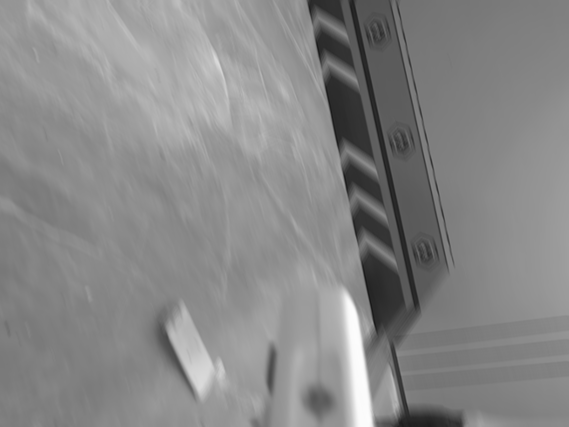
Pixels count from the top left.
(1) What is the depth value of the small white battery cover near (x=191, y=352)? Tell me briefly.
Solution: The depth is 0.294 metres.
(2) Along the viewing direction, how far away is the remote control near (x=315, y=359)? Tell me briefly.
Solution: Maybe 0.070 metres.
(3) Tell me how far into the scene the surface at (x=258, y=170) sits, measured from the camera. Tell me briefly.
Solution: It's 0.449 metres away.
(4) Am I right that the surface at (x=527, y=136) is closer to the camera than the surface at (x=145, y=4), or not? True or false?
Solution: false
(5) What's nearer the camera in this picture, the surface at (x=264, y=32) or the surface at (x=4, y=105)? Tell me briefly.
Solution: Looks like the surface at (x=4, y=105).
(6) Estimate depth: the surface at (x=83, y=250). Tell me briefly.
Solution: Looks like 0.242 metres.
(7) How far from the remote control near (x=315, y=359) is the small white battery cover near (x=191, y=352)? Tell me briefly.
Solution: It's about 0.243 metres.
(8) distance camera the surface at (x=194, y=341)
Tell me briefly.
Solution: Somewhere near 0.300 metres.
